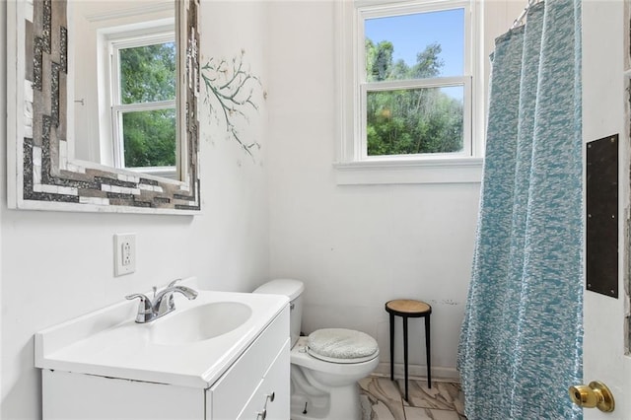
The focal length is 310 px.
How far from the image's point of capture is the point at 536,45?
120 centimetres

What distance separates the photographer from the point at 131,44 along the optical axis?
37.4 inches

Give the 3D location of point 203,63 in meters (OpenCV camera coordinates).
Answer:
(-0.48, -0.63, 1.33)

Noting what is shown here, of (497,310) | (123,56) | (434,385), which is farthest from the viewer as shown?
(434,385)

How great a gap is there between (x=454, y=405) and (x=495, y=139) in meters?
1.42

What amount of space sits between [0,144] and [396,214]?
5.88 ft

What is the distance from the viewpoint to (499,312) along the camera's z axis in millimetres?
1429

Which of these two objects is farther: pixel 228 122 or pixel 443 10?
pixel 443 10

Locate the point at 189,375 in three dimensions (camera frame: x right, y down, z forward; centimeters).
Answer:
(-23, 30, 58)

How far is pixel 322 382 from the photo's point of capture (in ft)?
5.02

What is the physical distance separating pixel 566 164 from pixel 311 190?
1380 mm

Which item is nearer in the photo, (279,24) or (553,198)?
(553,198)

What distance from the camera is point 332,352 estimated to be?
1512 mm

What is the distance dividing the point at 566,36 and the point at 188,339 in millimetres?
1522

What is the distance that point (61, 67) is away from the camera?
72cm

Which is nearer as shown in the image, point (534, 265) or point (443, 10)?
point (534, 265)

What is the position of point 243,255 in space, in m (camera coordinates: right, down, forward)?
(-0.40, 0.25, 1.71)

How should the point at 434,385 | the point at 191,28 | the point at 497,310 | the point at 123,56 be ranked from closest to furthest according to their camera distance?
the point at 123,56 < the point at 191,28 < the point at 497,310 < the point at 434,385

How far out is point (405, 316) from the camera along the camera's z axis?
5.79 feet

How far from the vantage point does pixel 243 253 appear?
1.71m

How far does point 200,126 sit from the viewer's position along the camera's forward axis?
1298mm

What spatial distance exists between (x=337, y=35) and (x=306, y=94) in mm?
420

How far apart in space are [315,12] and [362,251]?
1614 millimetres
